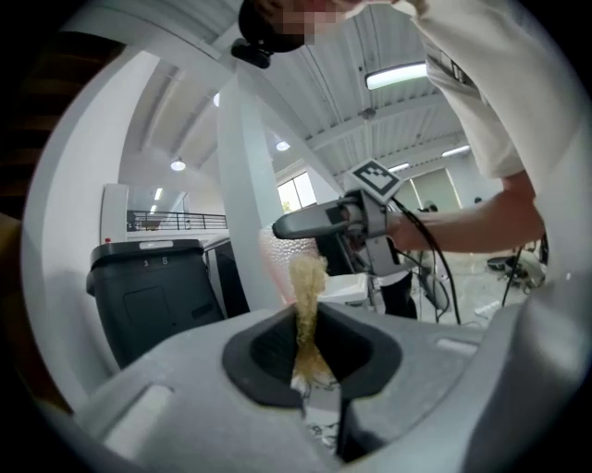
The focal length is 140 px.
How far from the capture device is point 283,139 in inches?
68.32

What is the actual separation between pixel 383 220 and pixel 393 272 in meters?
0.063

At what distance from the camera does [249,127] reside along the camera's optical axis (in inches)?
26.49

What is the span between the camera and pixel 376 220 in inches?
5.71

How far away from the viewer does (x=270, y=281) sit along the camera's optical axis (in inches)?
22.09

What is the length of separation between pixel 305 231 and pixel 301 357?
11.6cm

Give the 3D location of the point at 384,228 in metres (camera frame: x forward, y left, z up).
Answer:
(0.148, -0.097, 0.006)

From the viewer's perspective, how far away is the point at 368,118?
1.449 meters

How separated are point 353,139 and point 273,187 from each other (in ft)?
8.985

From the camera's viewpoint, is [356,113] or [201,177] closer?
[356,113]

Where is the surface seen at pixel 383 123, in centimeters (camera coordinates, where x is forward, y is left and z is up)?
(205.7, -160.6, 217.0)

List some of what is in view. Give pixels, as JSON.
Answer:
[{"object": "cup", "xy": [277, 257]}]

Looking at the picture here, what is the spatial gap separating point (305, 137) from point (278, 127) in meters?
0.752

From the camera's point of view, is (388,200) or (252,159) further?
(252,159)

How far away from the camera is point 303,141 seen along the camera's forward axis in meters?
1.978

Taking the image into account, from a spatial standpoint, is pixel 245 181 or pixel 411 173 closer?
pixel 245 181

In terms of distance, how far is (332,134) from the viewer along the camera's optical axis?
202.0 centimetres

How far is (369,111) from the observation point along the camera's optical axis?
4.374 feet
